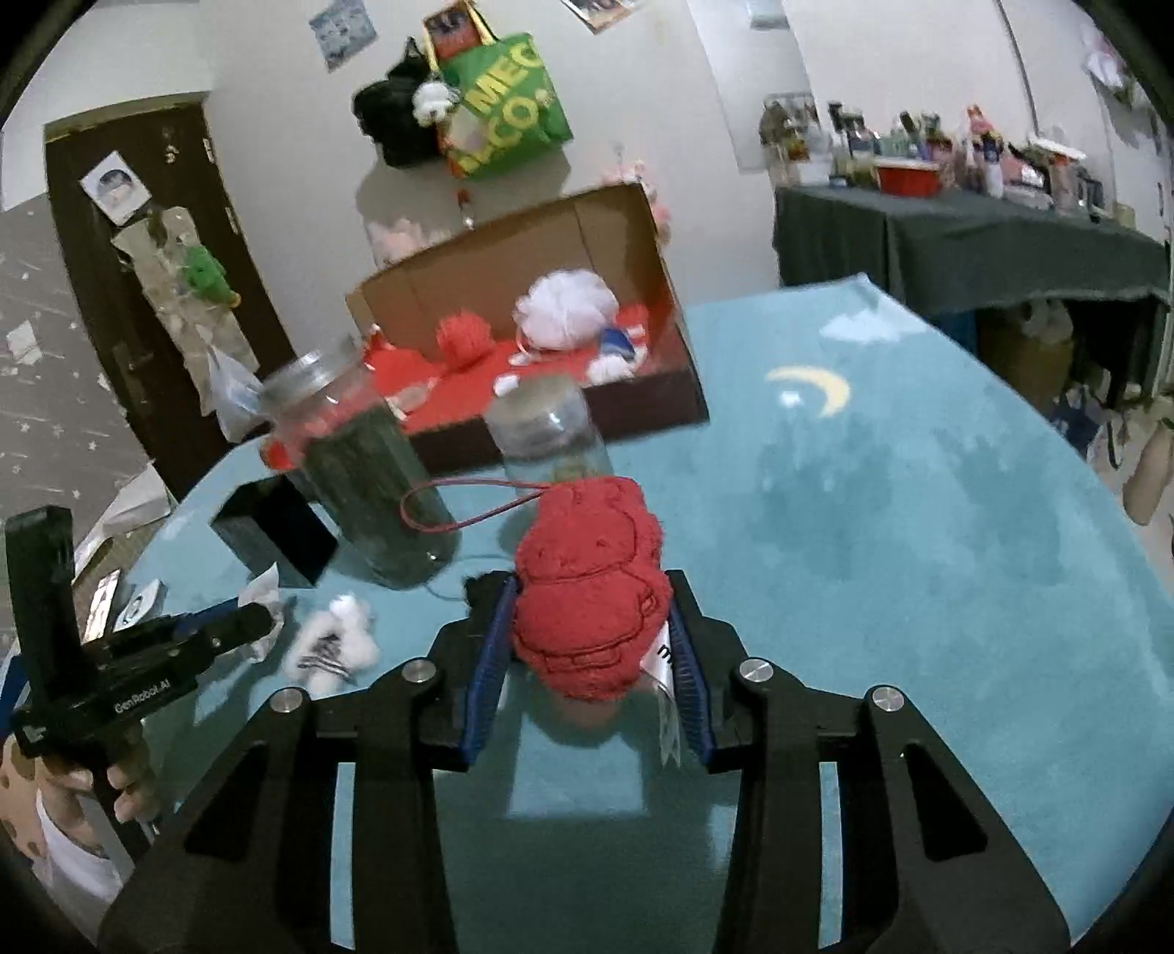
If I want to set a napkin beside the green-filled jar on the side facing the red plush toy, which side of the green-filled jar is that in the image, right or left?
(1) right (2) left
1
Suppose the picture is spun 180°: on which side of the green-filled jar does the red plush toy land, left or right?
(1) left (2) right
1
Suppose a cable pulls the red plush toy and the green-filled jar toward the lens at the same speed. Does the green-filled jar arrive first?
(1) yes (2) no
2
